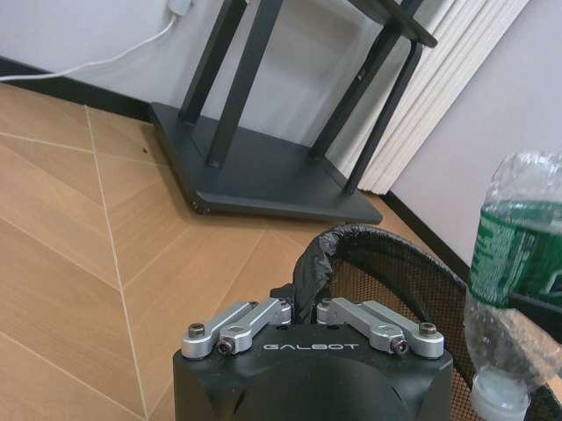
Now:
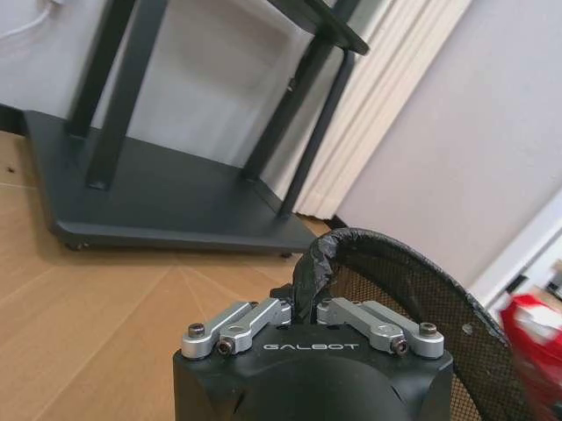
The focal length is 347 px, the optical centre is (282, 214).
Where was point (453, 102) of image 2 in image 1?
[514, 85]
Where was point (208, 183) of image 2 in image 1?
[287, 161]
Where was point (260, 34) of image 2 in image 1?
[334, 27]
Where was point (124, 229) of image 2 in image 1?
[238, 199]
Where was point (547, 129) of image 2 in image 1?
out of view
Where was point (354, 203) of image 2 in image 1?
[409, 181]
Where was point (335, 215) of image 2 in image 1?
[390, 191]
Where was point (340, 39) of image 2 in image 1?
[407, 32]
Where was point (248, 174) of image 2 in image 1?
[316, 153]
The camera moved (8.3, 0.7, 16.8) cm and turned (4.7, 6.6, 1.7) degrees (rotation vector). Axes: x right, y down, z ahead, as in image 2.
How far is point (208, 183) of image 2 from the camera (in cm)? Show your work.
Same point in image 1: (287, 161)
Lens distortion: small
With the camera's turn undone = (287, 161) rotated by (-4.7, -6.6, -1.7) degrees = (246, 190)
Parallax in x = 246 − 208 = 38 px
Pixels from centre = 246 − 282 = -36 px
Depth = (focal length × move right − pixels from centre × move ahead) / parallax = (347 × 8.3 − (-36) × 16.8) / 38 = (2880.1 − (-604.8)) / 38 = 3484.9 / 38 = 91.7 cm
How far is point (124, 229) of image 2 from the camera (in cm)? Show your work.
Same point in image 1: (238, 199)
Lens distortion: small
With the camera's turn undone = (238, 199) rotated by (-4.7, -6.6, -1.7) degrees = (197, 229)
Parallax in x = 197 − 124 = 73 px
Pixels from centre = 197 − 282 = -85 px
Depth = (focal length × move right − pixels from centre × move ahead) / parallax = (347 × 8.3 − (-85) × 16.8) / 73 = (2880.1 − (-1428)) / 73 = 4308.1 / 73 = 59.0 cm
